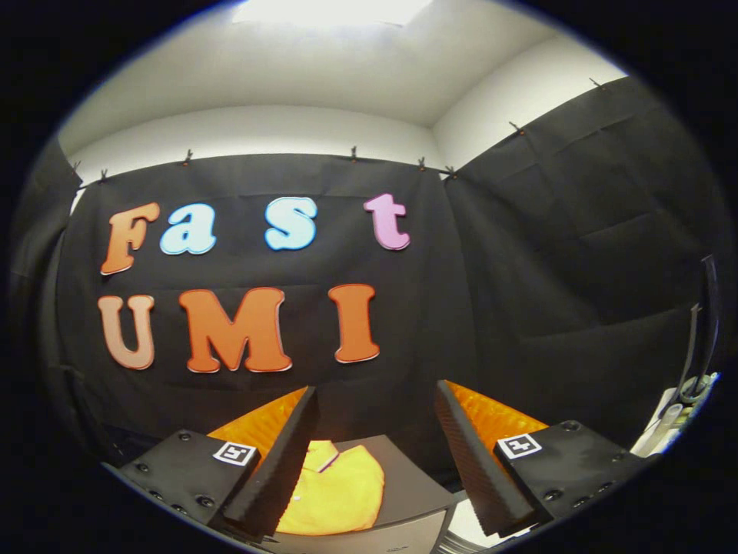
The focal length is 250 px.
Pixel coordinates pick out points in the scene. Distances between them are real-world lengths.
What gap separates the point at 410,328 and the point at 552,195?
2.549ft

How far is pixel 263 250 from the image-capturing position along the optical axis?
836 millimetres

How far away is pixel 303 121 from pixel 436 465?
2875mm

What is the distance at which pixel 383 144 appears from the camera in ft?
6.429

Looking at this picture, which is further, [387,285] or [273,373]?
[387,285]

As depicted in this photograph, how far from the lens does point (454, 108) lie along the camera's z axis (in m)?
1.843

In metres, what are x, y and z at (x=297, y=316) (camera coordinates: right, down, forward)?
(-0.239, 0.149, 0.802)

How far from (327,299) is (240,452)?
2.606ft

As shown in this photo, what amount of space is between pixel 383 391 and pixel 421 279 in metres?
0.511

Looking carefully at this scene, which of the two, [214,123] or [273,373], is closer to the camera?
[273,373]

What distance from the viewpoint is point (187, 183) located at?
2.688 feet

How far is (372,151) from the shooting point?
1893mm

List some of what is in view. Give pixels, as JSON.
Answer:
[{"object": "yellow garment", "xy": [337, 489]}]

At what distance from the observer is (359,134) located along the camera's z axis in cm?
191.0

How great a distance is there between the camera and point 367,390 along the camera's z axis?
31.70 inches

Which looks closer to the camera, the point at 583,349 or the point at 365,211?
the point at 583,349

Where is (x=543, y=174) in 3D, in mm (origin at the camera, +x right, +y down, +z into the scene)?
(634, -444, 689)

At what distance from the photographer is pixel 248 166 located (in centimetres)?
92.9
